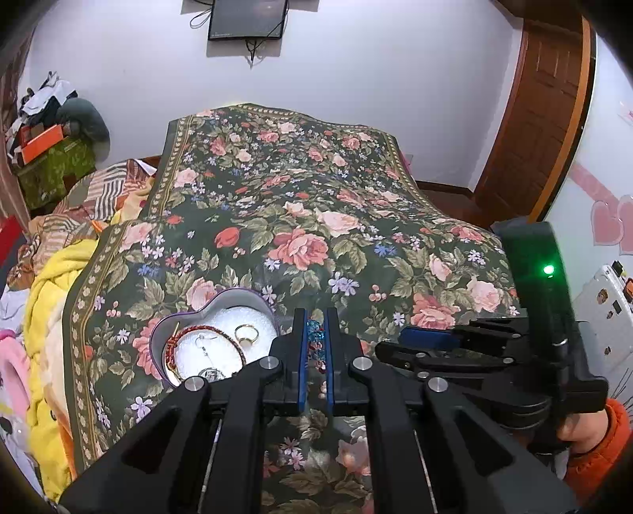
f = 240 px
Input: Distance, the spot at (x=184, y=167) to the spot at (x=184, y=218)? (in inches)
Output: About 10.5 in
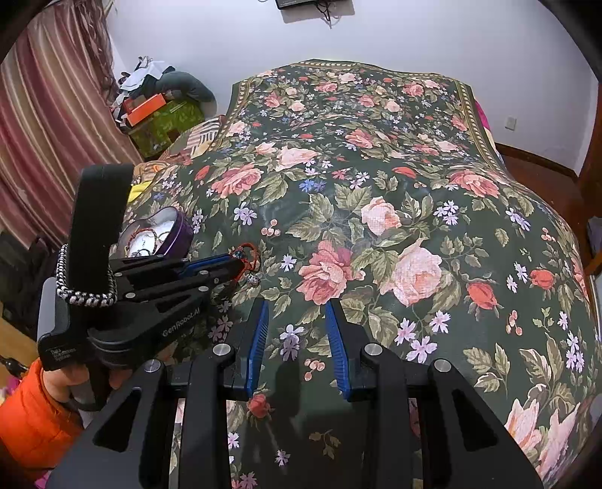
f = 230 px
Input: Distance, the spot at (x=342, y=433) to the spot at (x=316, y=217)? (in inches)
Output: About 6.6 in
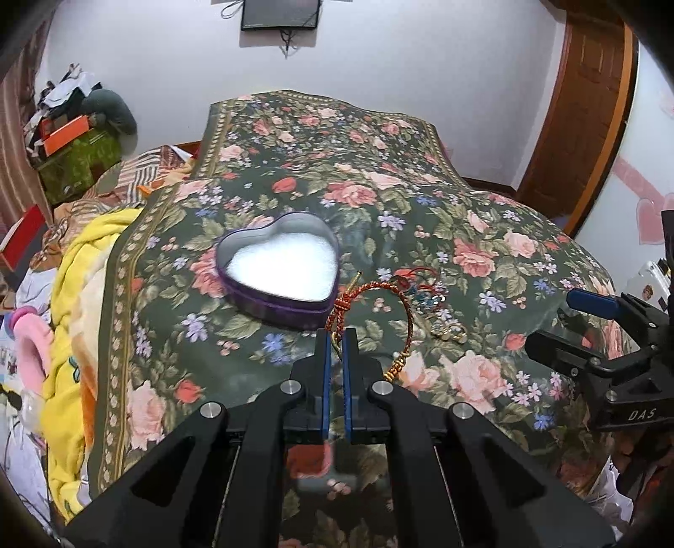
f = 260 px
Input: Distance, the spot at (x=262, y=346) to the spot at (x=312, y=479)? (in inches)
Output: About 3.8 in
